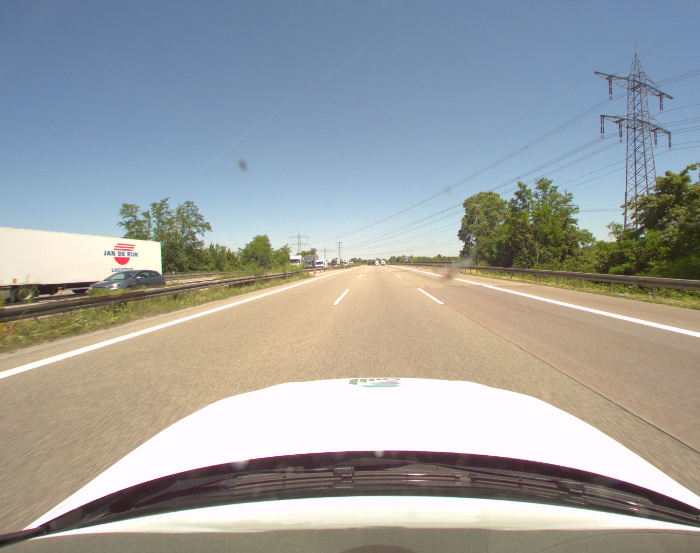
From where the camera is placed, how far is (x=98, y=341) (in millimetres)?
7001

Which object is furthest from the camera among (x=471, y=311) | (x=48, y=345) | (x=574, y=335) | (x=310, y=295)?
(x=310, y=295)

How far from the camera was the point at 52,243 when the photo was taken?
20399 millimetres

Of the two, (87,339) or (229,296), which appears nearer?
(87,339)

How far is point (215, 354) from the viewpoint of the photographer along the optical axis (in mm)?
5717

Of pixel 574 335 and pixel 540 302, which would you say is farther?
pixel 540 302

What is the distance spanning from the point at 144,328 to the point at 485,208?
56.7 metres

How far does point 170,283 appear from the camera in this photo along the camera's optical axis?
1364 centimetres

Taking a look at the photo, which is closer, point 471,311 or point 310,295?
point 471,311

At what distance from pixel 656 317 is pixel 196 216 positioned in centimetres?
5865

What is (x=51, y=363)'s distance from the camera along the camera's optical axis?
5426 millimetres

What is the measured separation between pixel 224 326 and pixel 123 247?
915 inches

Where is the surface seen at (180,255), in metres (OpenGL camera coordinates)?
(-26.88, 3.40, -52.66)

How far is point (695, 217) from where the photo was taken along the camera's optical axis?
13.2 meters

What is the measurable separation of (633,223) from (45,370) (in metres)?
23.8

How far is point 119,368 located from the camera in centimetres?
510

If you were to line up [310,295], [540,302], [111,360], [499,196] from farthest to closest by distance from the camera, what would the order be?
[499,196], [310,295], [540,302], [111,360]

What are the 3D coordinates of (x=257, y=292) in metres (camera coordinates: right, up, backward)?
(-4.92, -0.79, -17.68)

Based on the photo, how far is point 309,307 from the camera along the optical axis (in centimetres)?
1088

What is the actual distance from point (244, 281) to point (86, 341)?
12.3 m

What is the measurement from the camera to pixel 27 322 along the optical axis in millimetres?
7654

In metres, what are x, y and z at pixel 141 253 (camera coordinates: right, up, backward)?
(-17.34, 2.02, -27.83)

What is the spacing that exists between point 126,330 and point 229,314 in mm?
2592
